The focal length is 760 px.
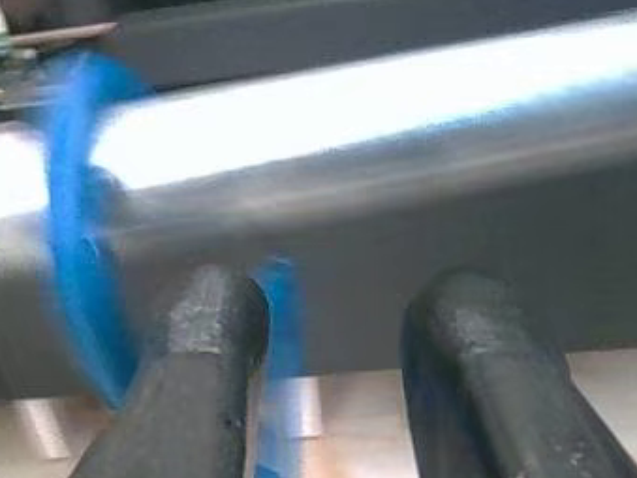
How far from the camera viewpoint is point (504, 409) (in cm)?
6.8

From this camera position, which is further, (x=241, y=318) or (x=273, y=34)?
(x=273, y=34)

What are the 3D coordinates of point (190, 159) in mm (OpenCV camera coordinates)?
(-19, -12, 114)

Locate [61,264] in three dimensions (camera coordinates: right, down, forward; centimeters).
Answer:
(-3.6, 0.4, 10.4)

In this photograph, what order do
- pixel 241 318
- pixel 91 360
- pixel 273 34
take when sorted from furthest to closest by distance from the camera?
pixel 273 34
pixel 91 360
pixel 241 318

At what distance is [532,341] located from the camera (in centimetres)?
7.7

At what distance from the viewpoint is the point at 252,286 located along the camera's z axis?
0.099 meters

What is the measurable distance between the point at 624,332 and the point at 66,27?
746 mm

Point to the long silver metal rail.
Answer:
(465, 117)

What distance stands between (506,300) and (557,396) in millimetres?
18

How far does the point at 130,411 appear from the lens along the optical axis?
65mm

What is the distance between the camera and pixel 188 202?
0.114 m

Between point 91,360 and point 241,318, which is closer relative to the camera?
point 241,318

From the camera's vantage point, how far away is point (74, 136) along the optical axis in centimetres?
11.2

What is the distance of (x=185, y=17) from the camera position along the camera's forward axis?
81.6 centimetres

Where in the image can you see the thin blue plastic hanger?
(93, 251)

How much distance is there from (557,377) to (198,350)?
0.035m

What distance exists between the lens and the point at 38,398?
0.901 m
